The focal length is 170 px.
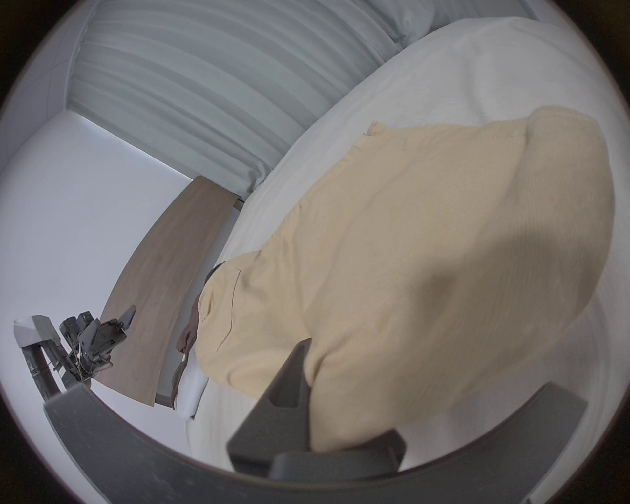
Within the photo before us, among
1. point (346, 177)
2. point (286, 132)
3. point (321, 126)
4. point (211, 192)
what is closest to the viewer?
point (346, 177)

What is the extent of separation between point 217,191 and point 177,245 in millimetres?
563

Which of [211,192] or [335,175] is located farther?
[211,192]

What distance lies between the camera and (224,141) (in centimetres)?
96.5

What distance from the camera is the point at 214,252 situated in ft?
3.349

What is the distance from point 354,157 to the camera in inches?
8.31

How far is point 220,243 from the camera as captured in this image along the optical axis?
3.522 feet

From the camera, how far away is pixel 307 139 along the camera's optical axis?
682 millimetres

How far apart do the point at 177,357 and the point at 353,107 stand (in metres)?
1.247

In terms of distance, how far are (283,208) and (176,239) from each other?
3.051ft

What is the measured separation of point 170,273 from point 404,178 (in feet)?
3.646

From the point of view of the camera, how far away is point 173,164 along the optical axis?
1.008 metres

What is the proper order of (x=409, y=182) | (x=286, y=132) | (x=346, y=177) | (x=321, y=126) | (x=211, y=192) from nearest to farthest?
(x=409, y=182), (x=346, y=177), (x=321, y=126), (x=286, y=132), (x=211, y=192)

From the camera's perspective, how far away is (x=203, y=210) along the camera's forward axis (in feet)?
3.518

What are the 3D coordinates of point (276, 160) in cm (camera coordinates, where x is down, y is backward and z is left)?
(-65.6, -110.1, 26.9)

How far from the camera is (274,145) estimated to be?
102.4cm

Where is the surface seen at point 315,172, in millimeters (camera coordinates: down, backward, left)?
(-158, -317, -3)

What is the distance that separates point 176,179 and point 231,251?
1.024 metres

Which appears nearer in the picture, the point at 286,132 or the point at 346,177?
the point at 346,177

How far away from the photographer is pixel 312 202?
0.221 m

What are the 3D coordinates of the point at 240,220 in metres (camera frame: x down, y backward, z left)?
(-0.202, -0.992, 0.457)

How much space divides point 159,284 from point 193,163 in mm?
905

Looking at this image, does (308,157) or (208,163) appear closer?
(308,157)
